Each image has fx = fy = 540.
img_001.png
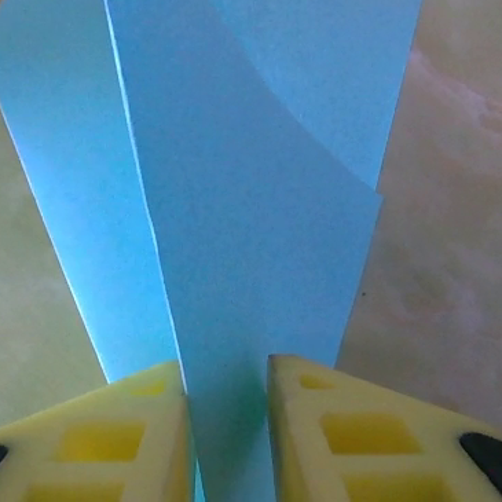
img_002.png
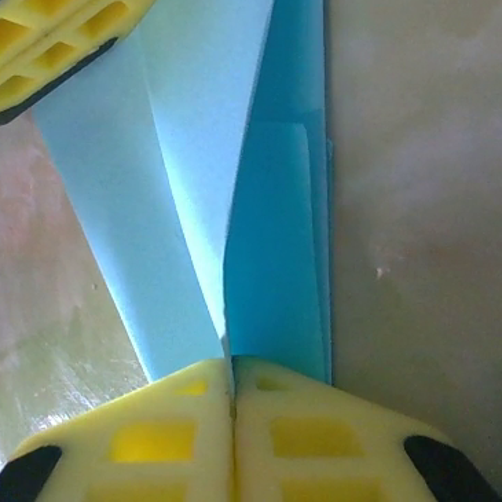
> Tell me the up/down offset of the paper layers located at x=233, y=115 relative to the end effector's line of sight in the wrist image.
The paper layers located at x=233, y=115 is 44 millimeters up.
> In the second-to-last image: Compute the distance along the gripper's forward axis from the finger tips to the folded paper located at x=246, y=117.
About 30 millimeters along the axis.
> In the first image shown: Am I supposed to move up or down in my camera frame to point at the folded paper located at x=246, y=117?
Up in the wrist-cam view.
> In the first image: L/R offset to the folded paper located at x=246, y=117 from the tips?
Best guess: 3 millimeters to the right.
